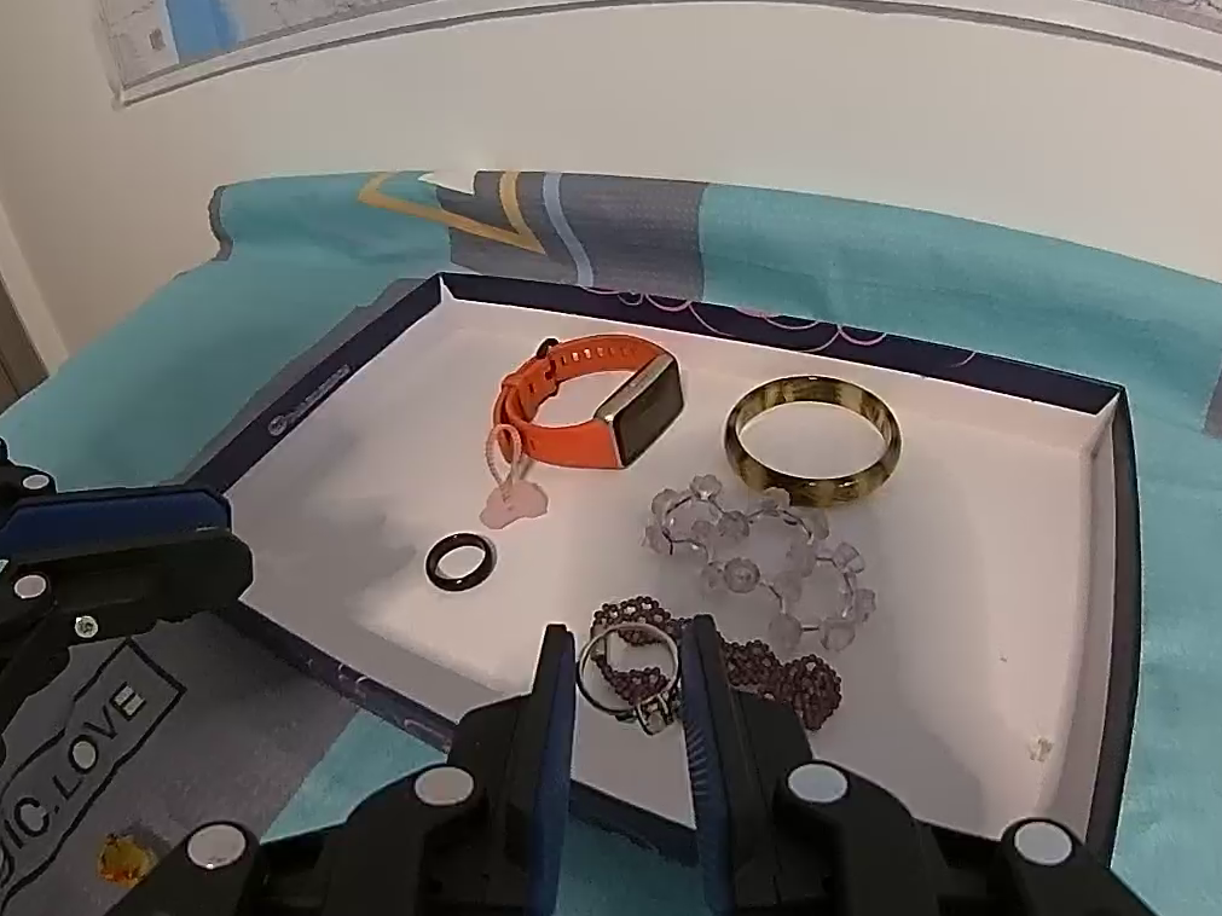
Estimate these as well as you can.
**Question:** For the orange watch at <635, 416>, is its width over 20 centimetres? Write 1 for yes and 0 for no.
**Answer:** 0

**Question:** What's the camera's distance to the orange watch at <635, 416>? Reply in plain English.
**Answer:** 25.3 centimetres or so.

